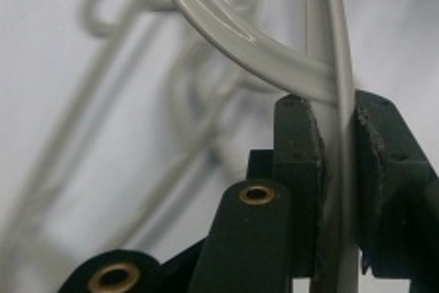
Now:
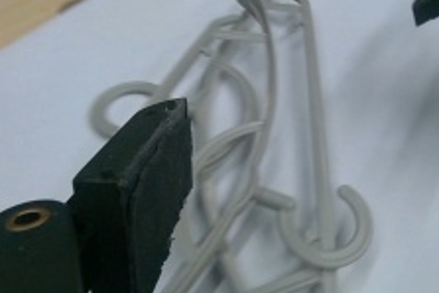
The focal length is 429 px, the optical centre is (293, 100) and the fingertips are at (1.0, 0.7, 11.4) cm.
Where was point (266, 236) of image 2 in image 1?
[261, 119]
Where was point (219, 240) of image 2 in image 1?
[209, 126]
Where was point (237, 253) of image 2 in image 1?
[233, 135]
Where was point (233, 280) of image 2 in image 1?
[229, 162]
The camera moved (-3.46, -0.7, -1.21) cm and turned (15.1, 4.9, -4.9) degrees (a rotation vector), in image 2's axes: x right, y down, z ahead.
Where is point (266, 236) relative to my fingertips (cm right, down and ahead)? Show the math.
Match in image 1: (261, 119)
Lens distortion: small
Corrected for the turn = (261, 119) rotated by (-15.1, -4.9, 4.9) degrees = (215, 232)
Parallax in x = 215 − 266 = -51 px
Pixels from centre = 215 − 293 = -78 px
Depth = (focal length × move right − pixels from centre × move ahead) / parallax = (429 × (-3.46) − (-78) × (-1.21)) / (-51) = (-1484.34 − 94.38) / (-51) = -1578.72 / (-51) = 31.0 cm
Right of the camera = (x − centre x) × depth / focal length = (266 − 293) × 31.0 / 429 = -2.0 cm
Down from the camera = (y − centre y) × depth / focal length = (236 − 100) × 31.0 / 429 = 9.8 cm
Offset = (right, down, depth) − fingertips = (-2.0, 9.8, 31.0) − (1.0, 0.7, 11.4) = (-3.0, 9.1, 19.6) cm
Is that point where the fingertips would close? no
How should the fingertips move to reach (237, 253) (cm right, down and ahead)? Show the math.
Match in image 1: (233, 135)
Lens distortion: small
Corrected for the turn = (233, 135) rotated by (-15.1, -4.9, 4.9) degrees = (182, 248)
Parallax in x = 182 − 237 = -55 px
Pixels from centre = 182 − 293 = -111 px
Depth = (focal length × move right − pixels from centre × move ahead) / parallax = (429 × (-3.46) − (-111) × (-1.21)) / (-55) = (-1484.34 − 134.31) / (-55) = -1618.65 / (-55) = 29.4 cm
Right of the camera = (x − centre x) × depth / focal length = (237 − 293) × 29.4 / 429 = -3.8 cm
Down from the camera = (y − centre y) × depth / focal length = (253 − 100) × 29.4 / 429 = 10.5 cm
Offset = (right, down, depth) − fingertips = (-3.8, 10.5, 29.4) − (1.0, 0.7, 11.4) = (-4.8, 9.8, 18.0) cm
Is that point where the fingertips would close? no
